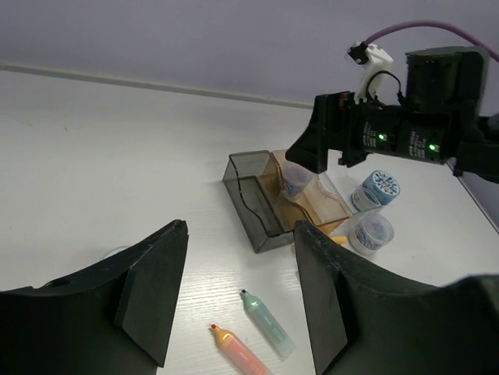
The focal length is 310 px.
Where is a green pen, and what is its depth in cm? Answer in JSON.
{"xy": [255, 308], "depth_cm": 41.8}
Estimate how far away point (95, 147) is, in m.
0.501
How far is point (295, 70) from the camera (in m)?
0.730
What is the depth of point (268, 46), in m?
0.664
